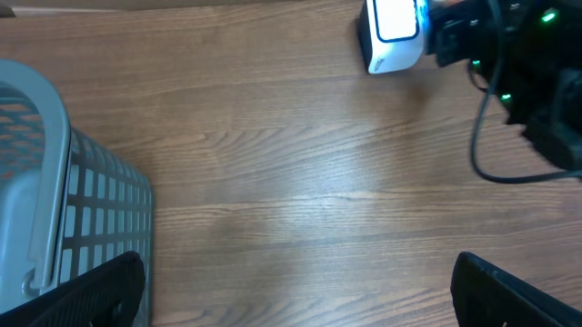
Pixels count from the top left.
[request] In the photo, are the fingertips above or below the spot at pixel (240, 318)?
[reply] Above
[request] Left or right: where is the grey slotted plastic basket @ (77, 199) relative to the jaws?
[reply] Left
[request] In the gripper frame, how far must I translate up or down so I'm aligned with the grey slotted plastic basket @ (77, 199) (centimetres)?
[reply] 7.0 centimetres down
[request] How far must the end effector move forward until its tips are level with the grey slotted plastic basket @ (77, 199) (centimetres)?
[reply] 14.7 centimetres
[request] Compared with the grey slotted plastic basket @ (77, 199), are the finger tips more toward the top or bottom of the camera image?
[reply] Bottom
